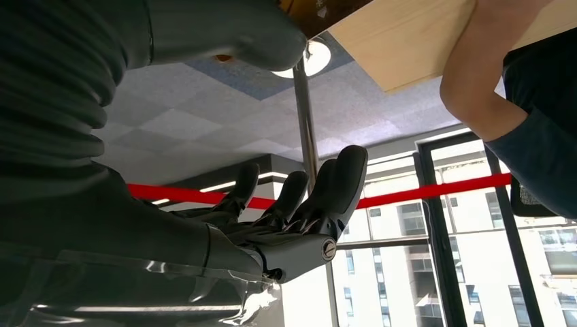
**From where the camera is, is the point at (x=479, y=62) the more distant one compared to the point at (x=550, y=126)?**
No

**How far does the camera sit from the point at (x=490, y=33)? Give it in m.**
The depth is 0.319 m.

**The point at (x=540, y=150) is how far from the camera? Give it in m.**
It's about 0.440 m away.

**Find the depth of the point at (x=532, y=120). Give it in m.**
0.437 m from the camera.

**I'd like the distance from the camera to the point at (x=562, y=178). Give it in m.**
Somewhere near 0.437 m.

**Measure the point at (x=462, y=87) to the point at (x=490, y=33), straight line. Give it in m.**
Around 0.103 m, point to point.

